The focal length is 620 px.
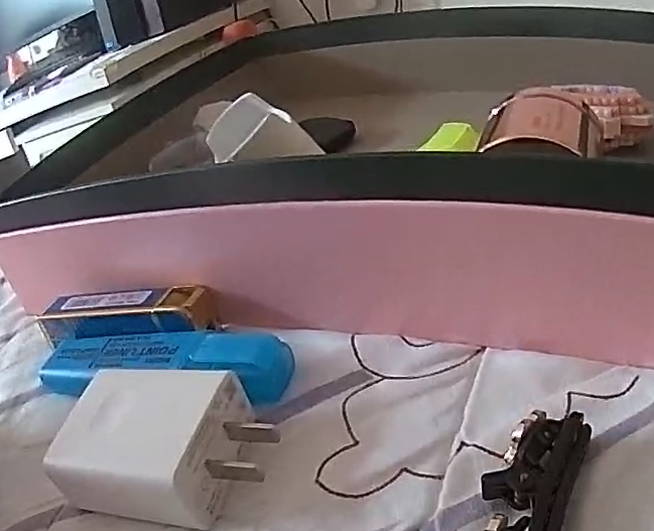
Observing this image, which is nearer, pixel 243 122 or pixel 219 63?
pixel 243 122

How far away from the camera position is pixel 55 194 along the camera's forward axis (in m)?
0.229

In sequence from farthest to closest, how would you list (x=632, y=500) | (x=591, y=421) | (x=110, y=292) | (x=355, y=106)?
(x=355, y=106) → (x=110, y=292) → (x=591, y=421) → (x=632, y=500)

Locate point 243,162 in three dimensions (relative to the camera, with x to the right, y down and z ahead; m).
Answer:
(-0.025, -0.031, 0.183)

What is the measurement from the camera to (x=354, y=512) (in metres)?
0.136

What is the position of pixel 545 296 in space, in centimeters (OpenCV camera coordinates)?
(5.6, 0.7, 15.5)

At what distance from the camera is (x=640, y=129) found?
24.7 cm

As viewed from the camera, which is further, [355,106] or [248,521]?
[355,106]

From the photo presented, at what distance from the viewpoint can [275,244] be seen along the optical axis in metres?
0.189

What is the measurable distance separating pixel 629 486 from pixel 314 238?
0.109m

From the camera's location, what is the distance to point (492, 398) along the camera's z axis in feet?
0.506

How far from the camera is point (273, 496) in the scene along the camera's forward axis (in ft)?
0.484

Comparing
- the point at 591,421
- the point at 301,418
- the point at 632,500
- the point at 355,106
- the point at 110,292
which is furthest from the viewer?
the point at 355,106

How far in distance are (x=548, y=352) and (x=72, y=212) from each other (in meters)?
0.180

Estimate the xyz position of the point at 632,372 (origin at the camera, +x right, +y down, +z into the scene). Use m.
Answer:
(0.080, 0.026, 0.147)

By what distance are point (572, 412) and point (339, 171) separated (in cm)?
8.8

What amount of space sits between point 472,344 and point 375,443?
0.043 m

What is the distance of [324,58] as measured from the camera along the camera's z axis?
16.06 inches

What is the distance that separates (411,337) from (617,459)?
0.245ft

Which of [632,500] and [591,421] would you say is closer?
[632,500]

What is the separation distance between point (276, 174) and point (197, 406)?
6.7 centimetres

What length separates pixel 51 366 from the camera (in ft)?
0.705

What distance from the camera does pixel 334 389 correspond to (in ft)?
0.574
